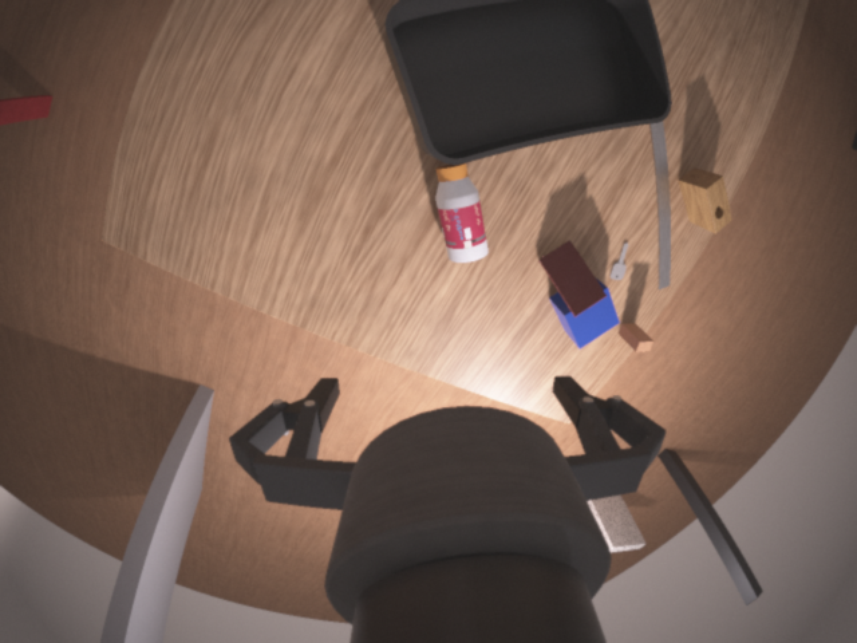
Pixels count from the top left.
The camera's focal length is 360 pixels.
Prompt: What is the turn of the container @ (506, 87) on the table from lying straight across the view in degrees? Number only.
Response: 17

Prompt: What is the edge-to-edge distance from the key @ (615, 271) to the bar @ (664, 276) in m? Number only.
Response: 0.056

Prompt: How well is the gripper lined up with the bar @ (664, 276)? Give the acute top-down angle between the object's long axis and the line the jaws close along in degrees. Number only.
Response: 73

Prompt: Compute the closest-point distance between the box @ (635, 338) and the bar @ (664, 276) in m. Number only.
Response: 0.063

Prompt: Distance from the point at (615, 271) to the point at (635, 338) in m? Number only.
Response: 0.101

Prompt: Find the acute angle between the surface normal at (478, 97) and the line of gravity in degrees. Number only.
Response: 0

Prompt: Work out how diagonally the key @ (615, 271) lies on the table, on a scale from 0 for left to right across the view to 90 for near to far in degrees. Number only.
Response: 83

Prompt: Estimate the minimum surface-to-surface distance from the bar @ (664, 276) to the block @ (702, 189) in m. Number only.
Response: 0.020

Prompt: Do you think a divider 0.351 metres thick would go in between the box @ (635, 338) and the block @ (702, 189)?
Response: No

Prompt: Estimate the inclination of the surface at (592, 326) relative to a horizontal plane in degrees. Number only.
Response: 0

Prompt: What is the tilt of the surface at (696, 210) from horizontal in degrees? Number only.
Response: 90

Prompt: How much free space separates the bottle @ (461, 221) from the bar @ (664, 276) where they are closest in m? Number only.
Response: 0.247

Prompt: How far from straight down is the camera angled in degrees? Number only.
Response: 31

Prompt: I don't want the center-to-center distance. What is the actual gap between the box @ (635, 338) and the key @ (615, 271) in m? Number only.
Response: 0.077

